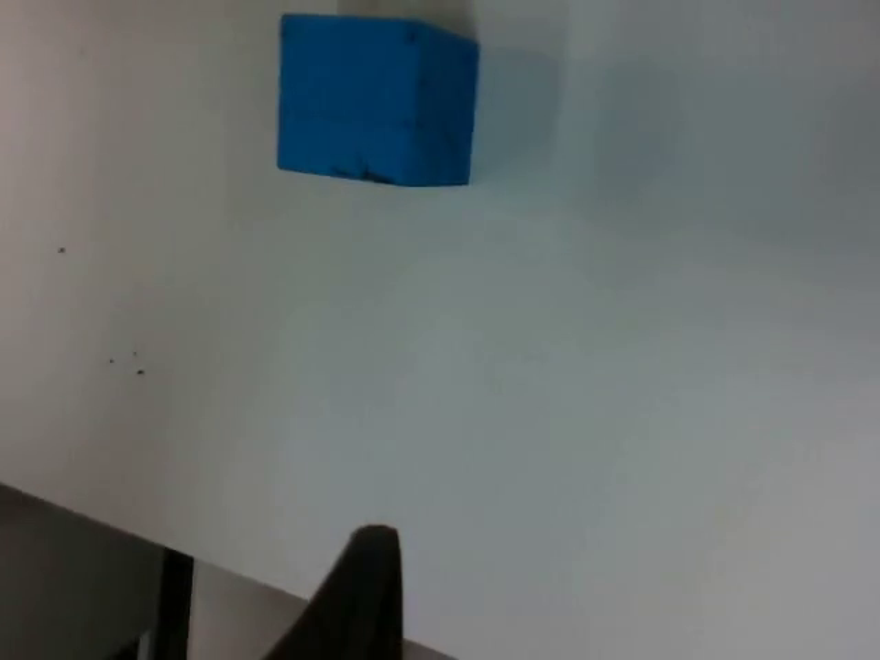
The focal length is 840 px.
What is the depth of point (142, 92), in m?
0.36
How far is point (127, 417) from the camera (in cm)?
39.0
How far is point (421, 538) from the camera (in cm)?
33.7
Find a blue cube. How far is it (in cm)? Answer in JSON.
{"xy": [377, 103], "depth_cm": 26.1}
